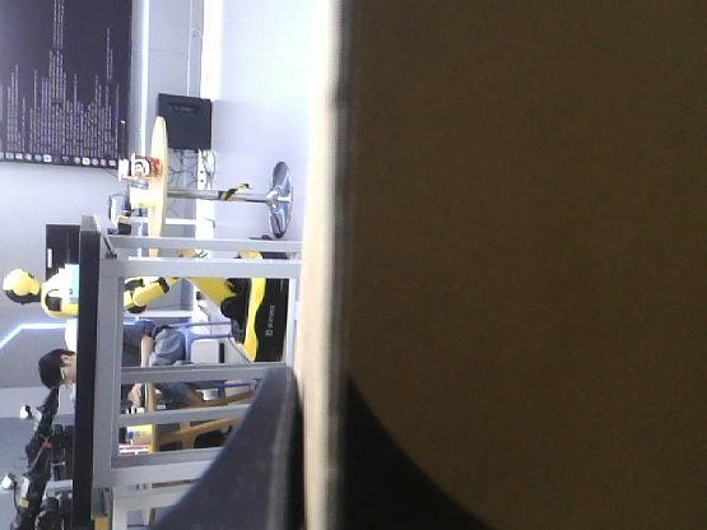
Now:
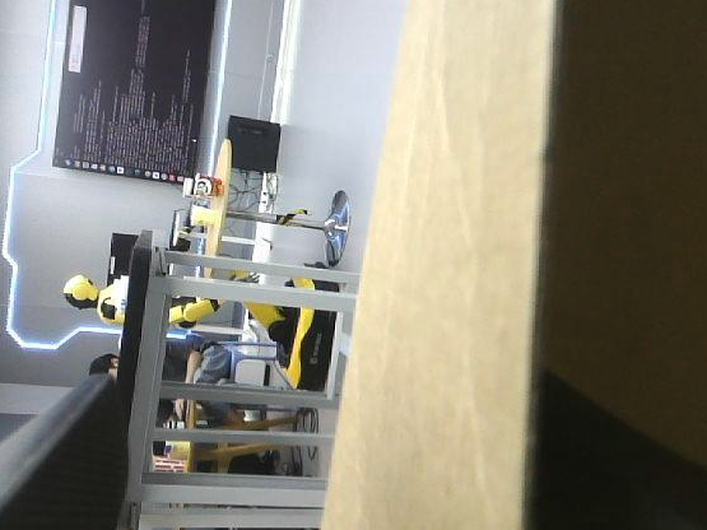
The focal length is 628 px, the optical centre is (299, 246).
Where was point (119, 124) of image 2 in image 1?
[41, 110]
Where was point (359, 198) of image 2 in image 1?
[300, 167]
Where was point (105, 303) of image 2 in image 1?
[48, 296]
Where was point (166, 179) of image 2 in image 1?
[97, 164]
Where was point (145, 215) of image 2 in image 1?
[79, 204]
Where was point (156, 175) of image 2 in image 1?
[86, 161]
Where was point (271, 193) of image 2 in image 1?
[209, 170]
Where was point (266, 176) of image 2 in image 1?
[202, 154]
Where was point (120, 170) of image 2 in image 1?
[47, 158]
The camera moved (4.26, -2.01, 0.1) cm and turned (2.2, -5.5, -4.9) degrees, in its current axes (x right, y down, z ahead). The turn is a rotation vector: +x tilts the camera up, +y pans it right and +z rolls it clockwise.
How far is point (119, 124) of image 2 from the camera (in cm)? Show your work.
Same point in image 1: (41, 110)
Lens distortion: small
With the camera's turn undone = (41, 110) rotated by (-2.2, 5.5, 4.9) degrees = (122, 121)
Disparity in x = 122 - 119 = 3 px, too small to triangulate
Estimated depth: about 650.8 cm
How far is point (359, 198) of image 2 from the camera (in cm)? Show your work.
Same point in image 1: (300, 167)
Lens distortion: small
With the camera's turn undone = (300, 167) rotated by (-2.2, 5.5, 4.9) degrees = (366, 194)
Disparity in x = 366 - 359 = 7 px, too small to triangulate
Estimated depth: about 426.3 cm
